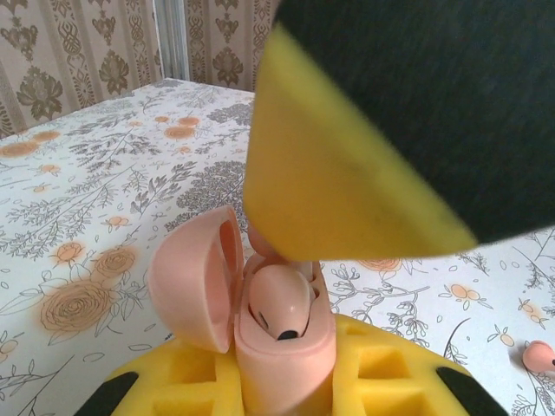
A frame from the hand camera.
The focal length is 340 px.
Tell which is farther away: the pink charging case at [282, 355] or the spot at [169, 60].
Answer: spot at [169, 60]
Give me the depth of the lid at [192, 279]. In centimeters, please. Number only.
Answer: 5.8
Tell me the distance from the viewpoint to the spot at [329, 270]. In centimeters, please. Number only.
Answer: 25.8
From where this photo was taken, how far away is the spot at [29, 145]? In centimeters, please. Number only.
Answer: 39.3
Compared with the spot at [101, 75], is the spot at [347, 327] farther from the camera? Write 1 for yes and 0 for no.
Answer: 0
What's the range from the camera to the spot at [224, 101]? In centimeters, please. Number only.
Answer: 56.0
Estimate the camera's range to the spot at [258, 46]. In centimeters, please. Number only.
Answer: 63.2
